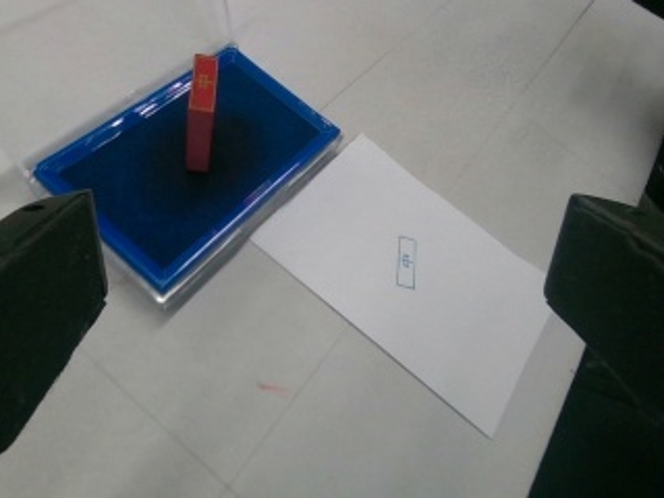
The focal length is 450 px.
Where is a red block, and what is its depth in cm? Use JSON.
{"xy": [202, 104], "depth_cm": 18.2}
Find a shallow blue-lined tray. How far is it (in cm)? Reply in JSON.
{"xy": [173, 212], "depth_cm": 20.6}
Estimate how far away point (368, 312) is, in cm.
22.1
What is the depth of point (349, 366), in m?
0.206
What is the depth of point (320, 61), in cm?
29.6
